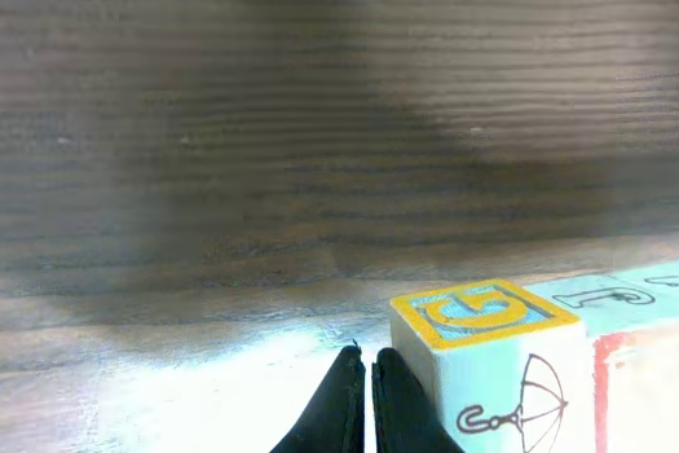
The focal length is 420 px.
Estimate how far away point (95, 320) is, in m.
0.117
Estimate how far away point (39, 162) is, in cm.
11.1
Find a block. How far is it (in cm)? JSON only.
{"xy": [492, 344], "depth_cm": 7.7}
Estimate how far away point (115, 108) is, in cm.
11.4
